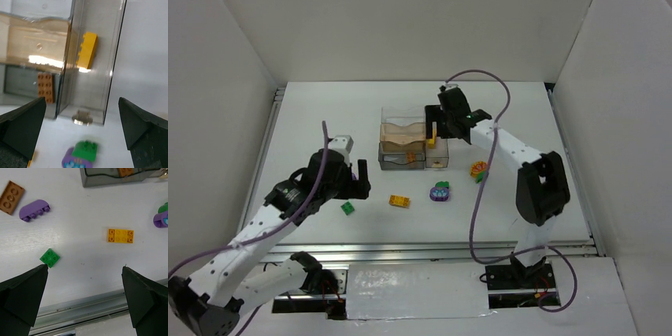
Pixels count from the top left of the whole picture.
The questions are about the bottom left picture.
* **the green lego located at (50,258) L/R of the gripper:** Left.
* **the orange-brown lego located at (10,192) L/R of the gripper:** Left.
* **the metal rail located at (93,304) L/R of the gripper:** Right.
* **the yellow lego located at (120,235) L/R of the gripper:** Right.
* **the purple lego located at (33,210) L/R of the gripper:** Left.
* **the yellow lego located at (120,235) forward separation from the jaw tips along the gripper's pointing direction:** 0.15 m.
